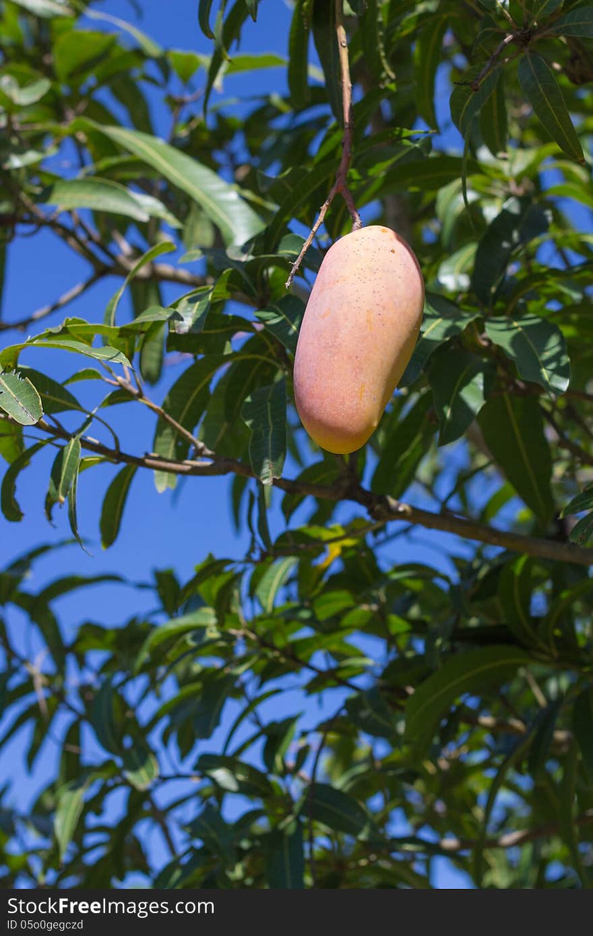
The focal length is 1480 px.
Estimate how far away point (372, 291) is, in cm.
87.4
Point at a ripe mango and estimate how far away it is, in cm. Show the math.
Location: (356, 337)
Edge pixels: (328, 449), (384, 228)
Span in the image = sqrt((384 - 328)**2 + (449 - 228)**2) = 228 px
True span ~ 13.5 cm
Distance = focal length * true span / span in the image = 1480 * 13.5 / 228 = 87.6 cm
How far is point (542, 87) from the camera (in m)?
1.100
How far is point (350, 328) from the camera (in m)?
0.867
